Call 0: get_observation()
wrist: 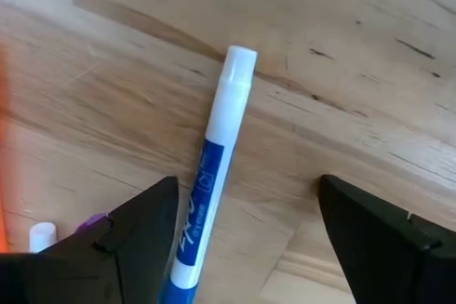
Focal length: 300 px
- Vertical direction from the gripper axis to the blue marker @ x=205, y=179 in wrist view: up
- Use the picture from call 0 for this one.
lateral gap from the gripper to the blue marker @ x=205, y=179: left 1.6 cm
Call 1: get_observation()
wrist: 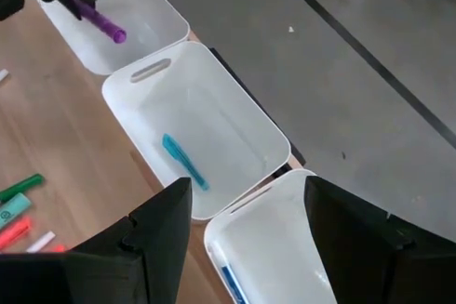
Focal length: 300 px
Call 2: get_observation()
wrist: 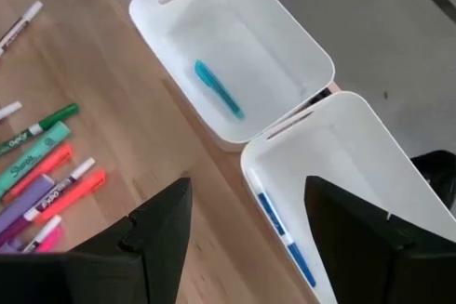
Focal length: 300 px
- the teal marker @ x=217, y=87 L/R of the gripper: left
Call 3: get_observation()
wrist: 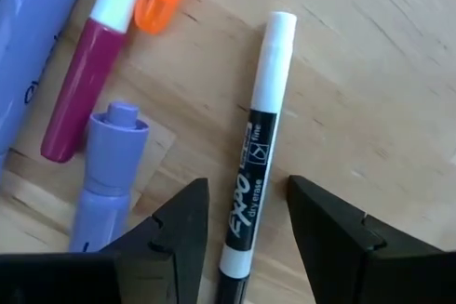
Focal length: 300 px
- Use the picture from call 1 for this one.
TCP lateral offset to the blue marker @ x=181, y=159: left 6.3 cm
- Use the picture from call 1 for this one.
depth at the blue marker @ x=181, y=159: 38.2 cm
